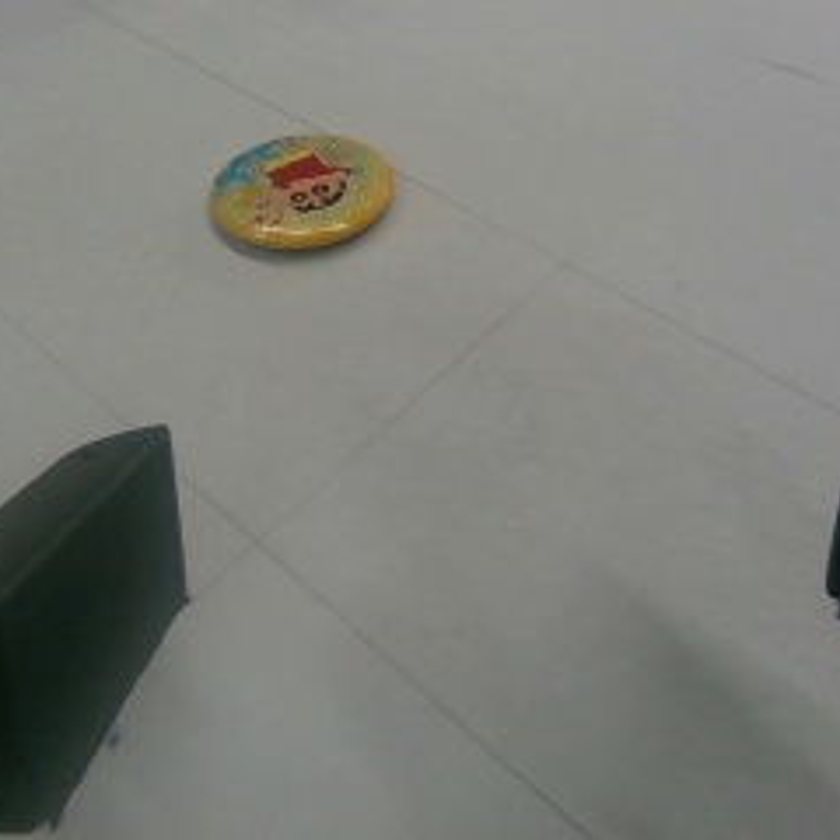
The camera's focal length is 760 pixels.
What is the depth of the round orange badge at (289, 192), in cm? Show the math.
True span ≈ 4.3 cm
Edges: (211, 192), (390, 192)
Apparent span = 390 − 211 = 179 px
Depth = focal length × true span / apparent span = 760 × 4.3 / 179 = 18.3 cm
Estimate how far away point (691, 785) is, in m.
0.111
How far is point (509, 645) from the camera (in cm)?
12.3
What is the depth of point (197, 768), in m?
0.113
